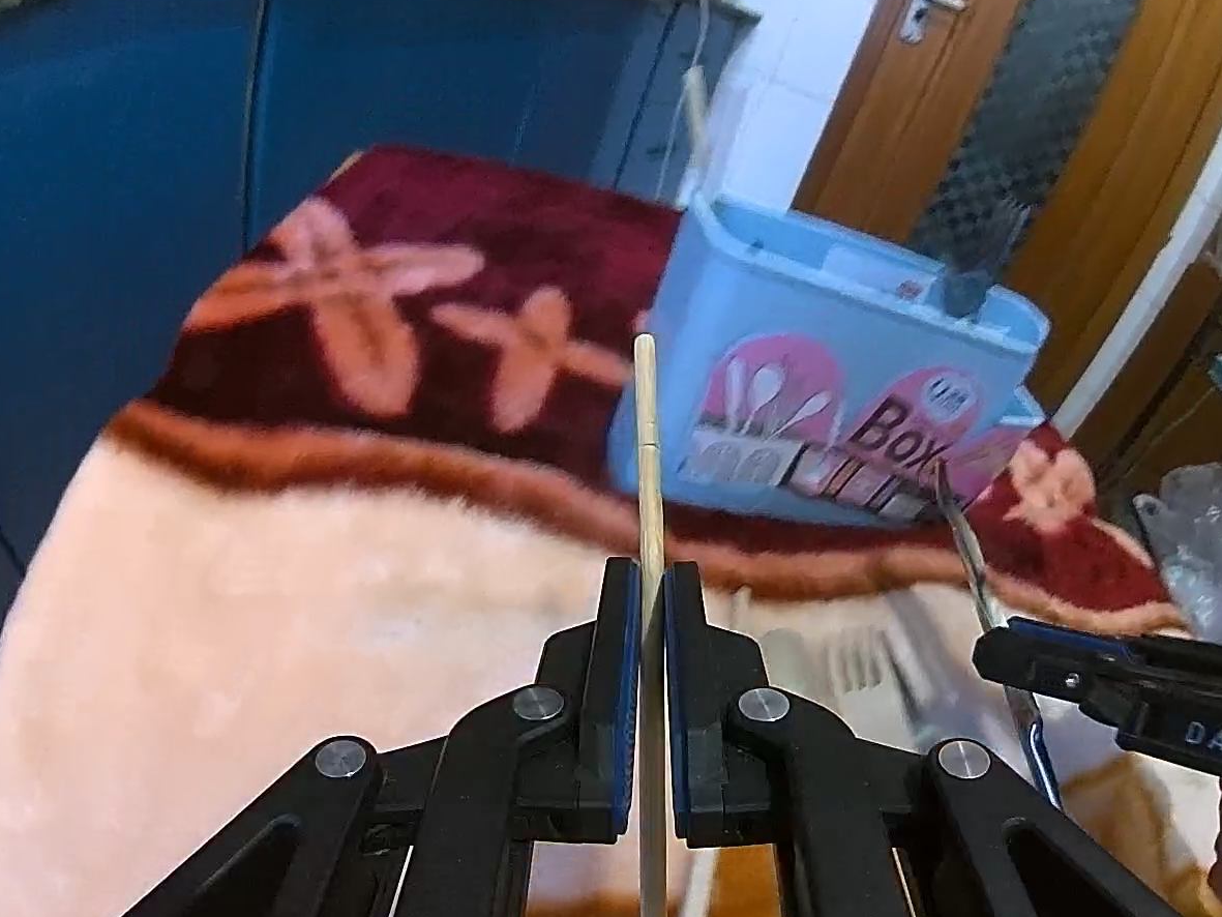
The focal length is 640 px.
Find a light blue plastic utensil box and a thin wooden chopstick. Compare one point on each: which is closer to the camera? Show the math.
Light blue plastic utensil box: at (817, 373), depth ≈ 22.2 cm
Thin wooden chopstick: at (657, 868), depth ≈ 10.0 cm
Depths: 10.0 < 22.2
Closer to the camera: thin wooden chopstick
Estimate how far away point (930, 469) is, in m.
0.265
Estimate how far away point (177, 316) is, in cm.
52.1
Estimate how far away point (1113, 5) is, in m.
0.923
